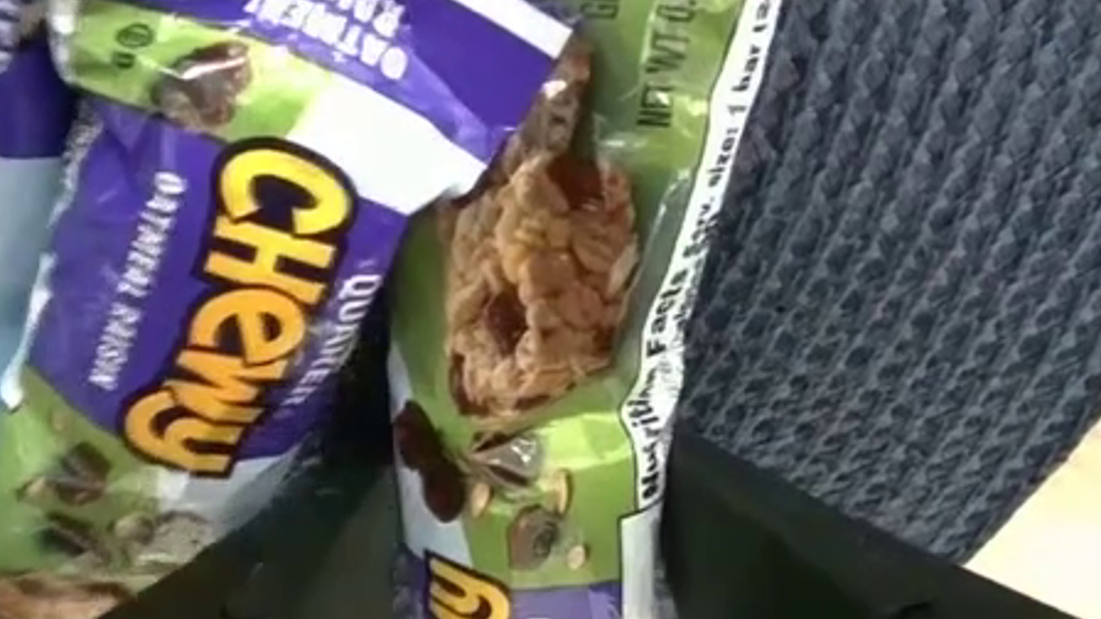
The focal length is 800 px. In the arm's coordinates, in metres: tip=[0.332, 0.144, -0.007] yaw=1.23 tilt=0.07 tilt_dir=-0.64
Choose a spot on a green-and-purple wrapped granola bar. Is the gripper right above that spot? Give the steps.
Green-and-purple wrapped granola bar: pixel (534, 421)
Where the gripper would land: (545, 466)
Gap right in the picture ≈ -0.003 m
Gap up in the picture ≈ 0.020 m
Picture right, in the arm's axes = (cos(yaw), sin(yaw)) = (cos(1.23), sin(1.23)) = (0.334, 0.942)
Picture up, in the arm's axes = (-sin(yaw), cos(yaw)) = (-0.942, 0.334)
Move = gap right · picture right + gap up · picture up = -0.003 · (0.334, 0.942) + 0.020 · (-0.942, 0.334) = (-0.020, 0.004) m
Goal = tip + move = (0.332, 0.144) + (-0.020, 0.004) = (0.312, 0.148) m
Distance to move = √((-0.020)² + 0.004²) = 0.02040 m
Lined up (within 0.02 m)? 0.02040 ≥ 0.02, so no
